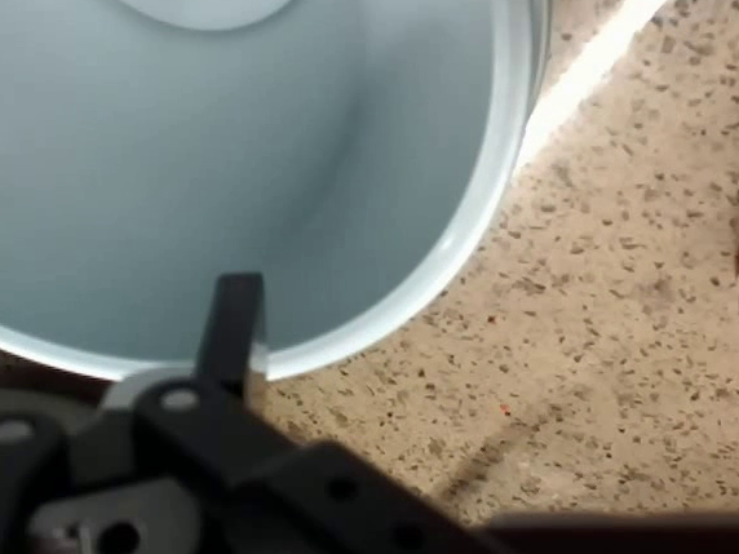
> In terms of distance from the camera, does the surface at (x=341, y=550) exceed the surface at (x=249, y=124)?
No.
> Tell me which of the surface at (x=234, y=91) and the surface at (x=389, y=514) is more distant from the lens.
The surface at (x=234, y=91).
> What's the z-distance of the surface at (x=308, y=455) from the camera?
9.8 cm.
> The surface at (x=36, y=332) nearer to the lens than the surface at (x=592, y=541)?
No.
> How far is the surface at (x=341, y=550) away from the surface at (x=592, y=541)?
2.7 cm.
